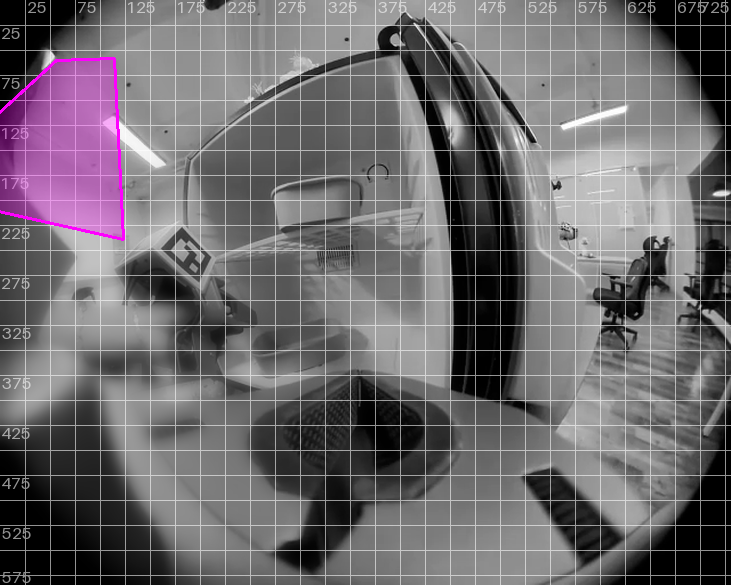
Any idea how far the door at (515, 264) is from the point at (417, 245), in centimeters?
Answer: 17.7
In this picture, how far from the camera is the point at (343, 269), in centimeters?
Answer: 38.7
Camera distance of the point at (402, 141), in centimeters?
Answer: 19.4
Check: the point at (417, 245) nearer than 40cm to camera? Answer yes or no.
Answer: yes
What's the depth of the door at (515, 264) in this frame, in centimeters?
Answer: 9.3
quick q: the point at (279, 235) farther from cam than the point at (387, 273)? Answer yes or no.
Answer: no
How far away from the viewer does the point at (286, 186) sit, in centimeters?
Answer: 16.6
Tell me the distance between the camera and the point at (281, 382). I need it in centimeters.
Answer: 23.6
